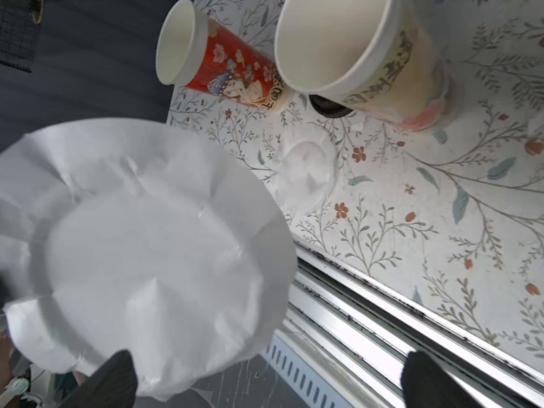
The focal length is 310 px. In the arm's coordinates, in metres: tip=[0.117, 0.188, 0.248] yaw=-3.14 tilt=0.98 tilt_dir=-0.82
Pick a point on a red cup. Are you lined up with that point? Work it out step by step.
Red cup: pixel (208, 62)
Spot straight below the gripper: (479, 300)
Gap right in the image ≈ -0.199 m
Gap up in the image ≈ 0.224 m
Image right, in the arm's axes = (cos(yaw), sin(yaw)) = (cos(-3.14), sin(-3.14)) = (-1.000, -0.002)
Image up, in the arm's axes = (-sin(yaw), cos(yaw)) = (0.002, -1.000)
Move = gap right × image right + gap up × image up = -0.199 × (-1.000, -0.002) + 0.224 × (0.002, -1.000) = (0.199, -0.224) m
Target = tip + move = (0.117, 0.188) + (0.199, -0.224) = (0.316, -0.036) m
Distance to move = √(0.199² + (-0.224)²) = 0.300 m
Lined up (within 0.02 m)? 0.300 ≥ 0.02, so no
